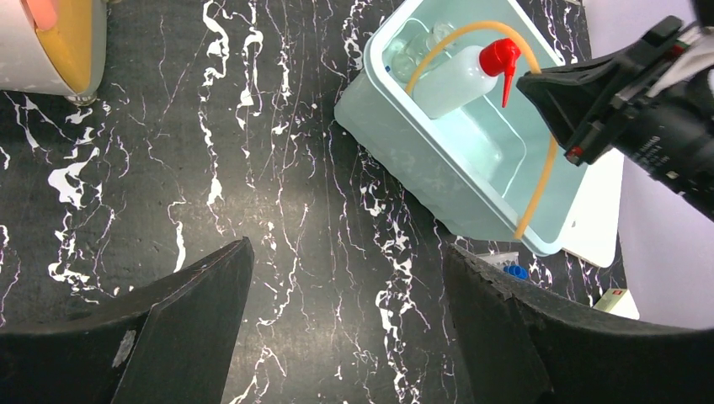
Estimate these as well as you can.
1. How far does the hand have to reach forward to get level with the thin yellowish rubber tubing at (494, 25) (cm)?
About 30.0cm.
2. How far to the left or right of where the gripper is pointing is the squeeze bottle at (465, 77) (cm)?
13.5cm to the right.
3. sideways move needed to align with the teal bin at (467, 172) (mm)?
112mm to the right.
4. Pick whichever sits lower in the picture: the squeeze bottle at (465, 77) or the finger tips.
The finger tips.
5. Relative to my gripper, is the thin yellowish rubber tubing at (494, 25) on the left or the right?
Right.
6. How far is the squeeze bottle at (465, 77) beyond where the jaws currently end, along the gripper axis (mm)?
About 302mm.
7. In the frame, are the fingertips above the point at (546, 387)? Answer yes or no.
Yes.
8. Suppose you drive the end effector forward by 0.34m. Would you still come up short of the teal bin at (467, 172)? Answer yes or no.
No.
